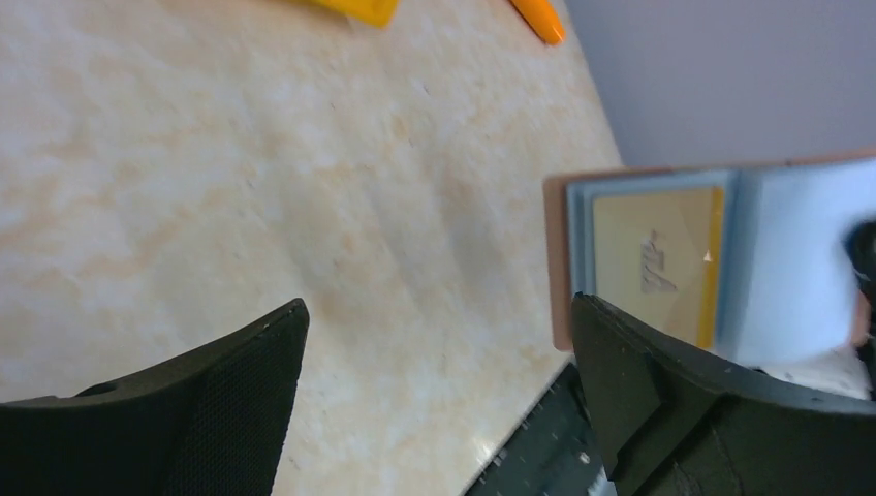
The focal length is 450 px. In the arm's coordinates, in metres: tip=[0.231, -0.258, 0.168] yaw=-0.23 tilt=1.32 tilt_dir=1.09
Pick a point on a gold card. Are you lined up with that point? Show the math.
Gold card: at (655, 227)
Spot straight below the gripper: (259, 348)
Error right in the image ~ 0.095 m
Error up in the image ~ 0.045 m
Image right, in the arm's axes = (cos(yaw), sin(yaw)) = (cos(-0.23), sin(-0.23)) = (0.974, -0.228)
Image up, in the arm's axes = (-sin(yaw), cos(yaw)) = (0.228, 0.974)
Move = error right * image right + error up * image up = 0.095 * (0.974, -0.228) + 0.045 * (0.228, 0.974) = (0.103, 0.022) m
New position = tip + move = (0.231, -0.258) + (0.103, 0.022) = (0.334, -0.236) m
Distance to move = sqrt(0.103**2 + 0.022**2) = 0.105 m
Lined up (within 0.02 m)? 0.105 >= 0.02, so no
